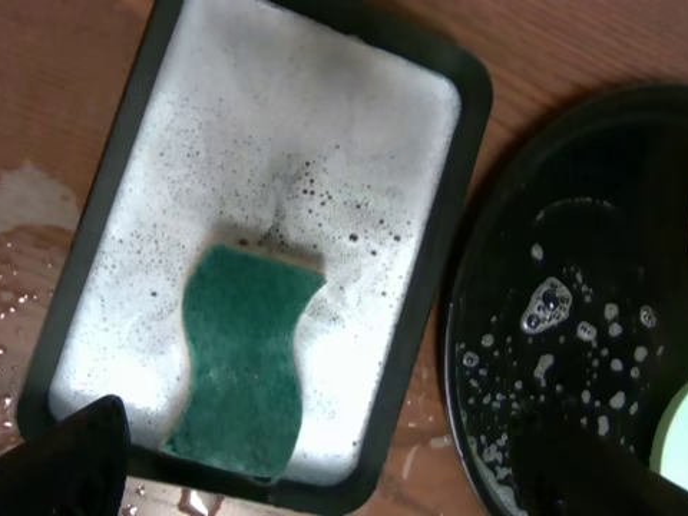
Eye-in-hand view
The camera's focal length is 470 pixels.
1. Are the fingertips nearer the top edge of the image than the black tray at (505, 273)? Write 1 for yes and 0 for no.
0
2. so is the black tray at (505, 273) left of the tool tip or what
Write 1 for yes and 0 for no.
0
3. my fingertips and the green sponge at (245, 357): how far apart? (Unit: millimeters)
160 mm
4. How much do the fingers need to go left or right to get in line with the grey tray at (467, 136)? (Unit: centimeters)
Right: 9.5 cm
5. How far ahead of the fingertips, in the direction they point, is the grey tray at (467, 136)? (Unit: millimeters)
229 mm
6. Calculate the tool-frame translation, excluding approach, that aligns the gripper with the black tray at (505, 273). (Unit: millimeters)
Right: 123 mm / down: 72 mm
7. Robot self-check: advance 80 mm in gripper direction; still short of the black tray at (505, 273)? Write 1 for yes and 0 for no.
1
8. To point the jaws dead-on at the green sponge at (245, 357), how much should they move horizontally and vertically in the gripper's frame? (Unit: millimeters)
Left: 39 mm / down: 85 mm
